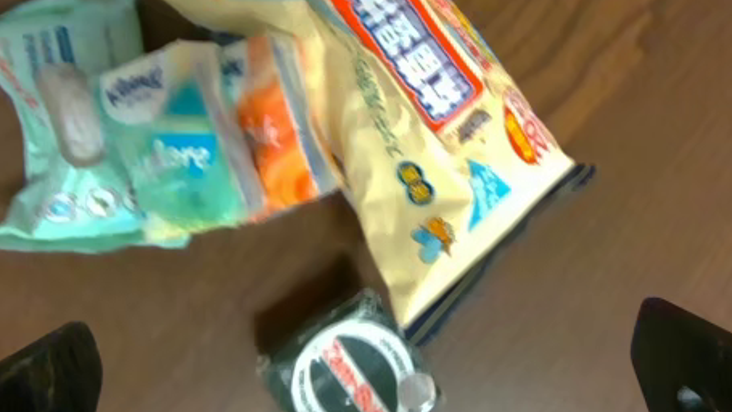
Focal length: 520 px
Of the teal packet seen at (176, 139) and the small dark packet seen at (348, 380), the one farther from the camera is the small dark packet.
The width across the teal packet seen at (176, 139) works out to 0.050 m.
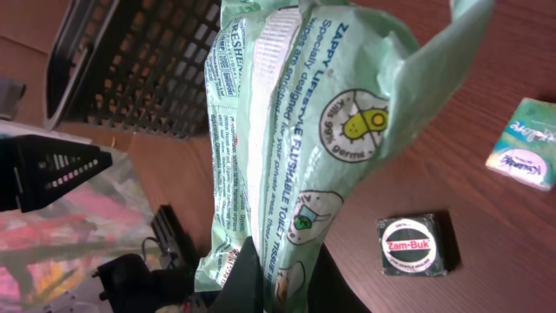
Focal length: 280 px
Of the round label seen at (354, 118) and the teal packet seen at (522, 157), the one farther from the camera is the teal packet.
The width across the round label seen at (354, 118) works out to 0.014 m.
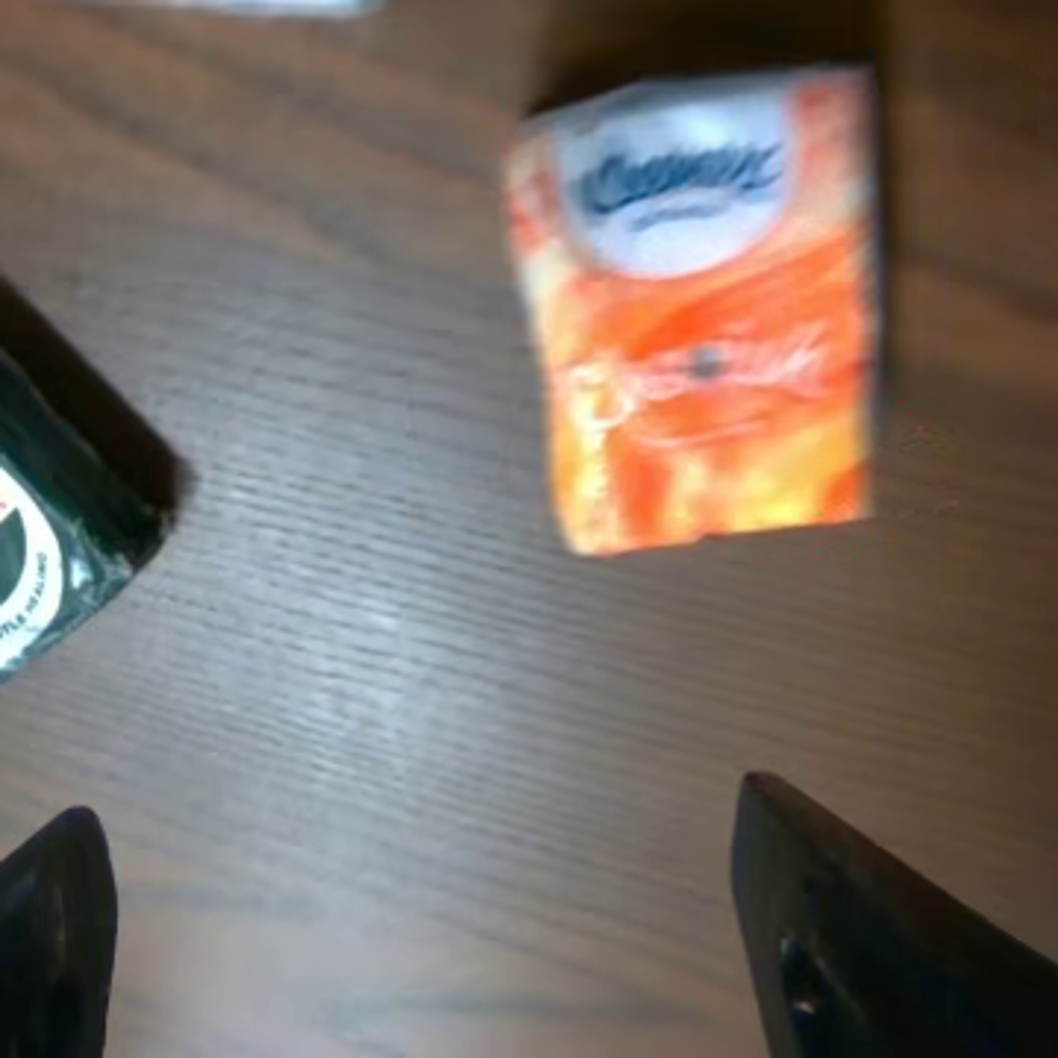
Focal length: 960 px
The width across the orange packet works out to 0.054 m.
